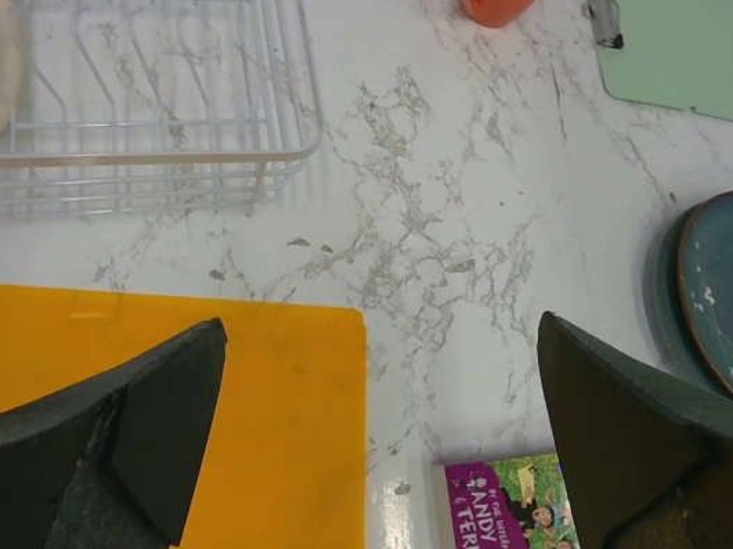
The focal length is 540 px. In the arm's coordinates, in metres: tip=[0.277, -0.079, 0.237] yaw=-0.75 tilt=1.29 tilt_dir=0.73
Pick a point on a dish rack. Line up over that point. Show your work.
Dish rack: at (170, 96)
Going straight down, the gripper lands at: (285, 424)
Error right in the picture: about -0.101 m
Error up in the picture: about 0.232 m
Picture right, in the arm's axes = (cos(yaw), sin(yaw)) = (cos(-0.75), sin(-0.75)) = (0.732, -0.682)
Picture up, in the arm's axes = (-sin(yaw), cos(yaw)) = (0.682, 0.732)
Move = error right * picture right + error up * picture up = -0.101 * (0.732, -0.682) + 0.232 * (0.682, 0.732) = (0.084, 0.239) m
New position = tip + move = (0.277, -0.079) + (0.084, 0.239) = (0.361, 0.160) m
Length of the move = sqrt(0.084^2 + 0.239^2) = 0.253 m
Lined up before moving (within 0.02 m)? 0.253 >= 0.02, so no
